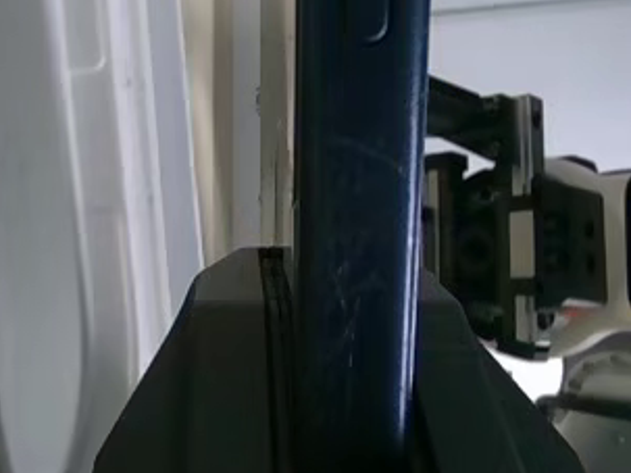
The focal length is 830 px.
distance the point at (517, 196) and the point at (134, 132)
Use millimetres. 110 millimetres
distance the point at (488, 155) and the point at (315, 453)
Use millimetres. 202 millimetres
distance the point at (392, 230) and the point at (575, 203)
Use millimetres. 190 millimetres
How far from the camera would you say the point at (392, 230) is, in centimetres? 6.3 centimetres
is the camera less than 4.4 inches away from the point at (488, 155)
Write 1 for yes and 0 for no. 0
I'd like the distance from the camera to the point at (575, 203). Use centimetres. 24.1 centimetres
